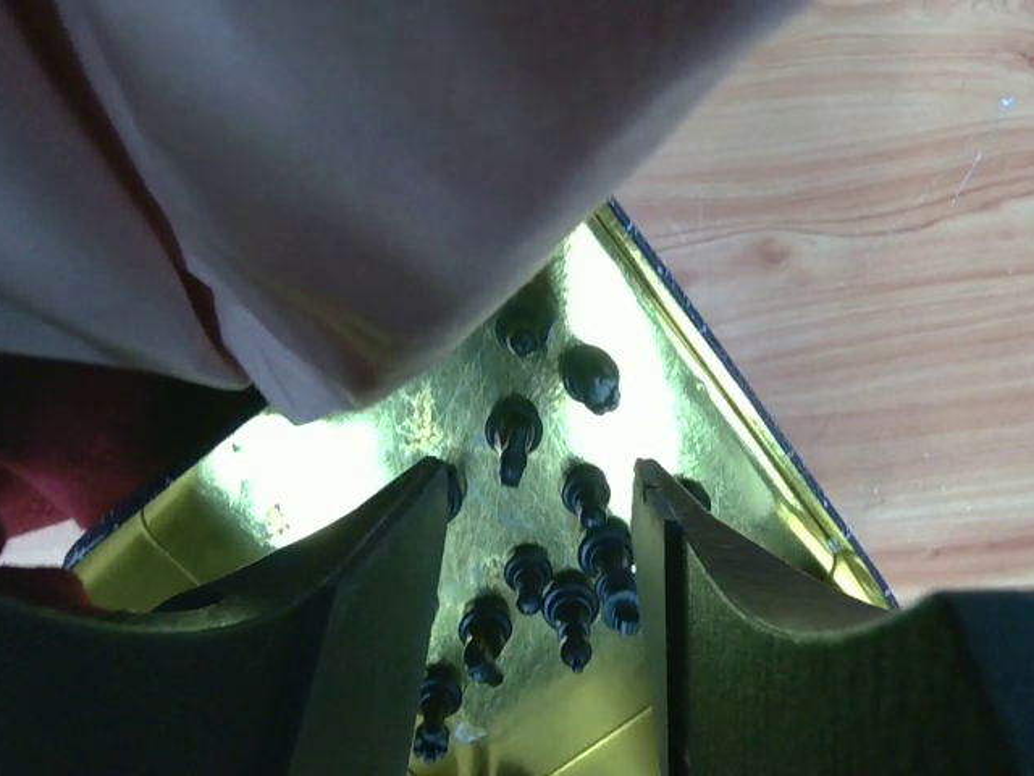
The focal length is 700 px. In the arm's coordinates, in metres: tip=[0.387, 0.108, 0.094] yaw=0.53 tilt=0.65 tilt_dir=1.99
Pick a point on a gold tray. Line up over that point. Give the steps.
Gold tray: pixel (288, 476)
Where the gripper would land: (529, 399)
Error right in the picture ≈ -0.075 m
Error up in the picture ≈ -0.023 m
Picture right, in the arm's axes = (cos(yaw), sin(yaw)) = (cos(0.53), sin(0.53)) = (0.863, 0.506)
Picture up, in the arm's axes = (-sin(yaw), cos(yaw)) = (-0.506, 0.863)
Move = error right * picture right + error up * picture up = -0.075 * (0.863, 0.506) + (-0.023) * (-0.506, 0.863) = (-0.053, -0.058) m
Goal = tip + move = (0.387, 0.108) + (-0.053, -0.058) = (0.334, 0.050) m
Length of the move = sqrt((-0.053)^2 + (-0.058)^2) = 0.079 m
Lined up to begin with (within 0.02 m)? 0.079 >= 0.02, so no
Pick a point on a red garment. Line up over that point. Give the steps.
Red garment: pixel (31, 440)
Where the gripper would land: (529, 399)
Error right in the picture ≈ -0.123 m
Error up in the picture ≈ 0.001 m
Picture right, in the arm's axes = (cos(yaw), sin(yaw)) = (cos(0.53), sin(0.53)) = (0.863, 0.506)
Picture up, in the arm's axes = (-sin(yaw), cos(yaw)) = (-0.506, 0.863)
Move = error right * picture right + error up * picture up = -0.123 * (0.863, 0.506) + 0.001 * (-0.506, 0.863) = (-0.107, -0.061) m
Goal = tip + move = (0.387, 0.108) + (-0.107, -0.061) = (0.280, 0.047) m
Length of the move = sqrt((-0.107)^2 + (-0.061)^2) = 0.123 m
Lined up to begin with (within 0.02 m)? 0.123 >= 0.02, so no
